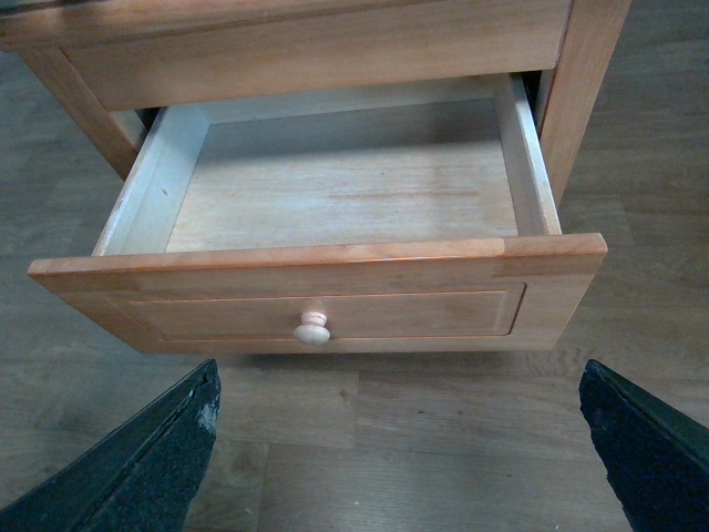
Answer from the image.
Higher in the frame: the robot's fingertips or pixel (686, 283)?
pixel (686, 283)
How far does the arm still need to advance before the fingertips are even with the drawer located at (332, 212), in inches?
12.8
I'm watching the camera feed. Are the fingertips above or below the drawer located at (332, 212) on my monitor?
below
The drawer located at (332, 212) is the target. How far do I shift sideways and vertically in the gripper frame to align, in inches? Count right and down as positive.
[-1.2, 3.8]
